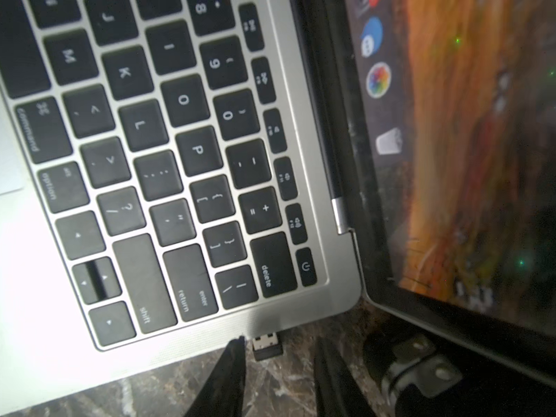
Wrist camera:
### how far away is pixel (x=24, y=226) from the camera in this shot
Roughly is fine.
9cm

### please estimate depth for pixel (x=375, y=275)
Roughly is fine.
10cm

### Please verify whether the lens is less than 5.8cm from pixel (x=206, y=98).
No

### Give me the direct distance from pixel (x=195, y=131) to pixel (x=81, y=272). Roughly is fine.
7cm

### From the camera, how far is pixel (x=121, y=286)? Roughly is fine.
10cm

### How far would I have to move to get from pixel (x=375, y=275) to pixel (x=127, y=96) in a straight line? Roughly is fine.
12cm

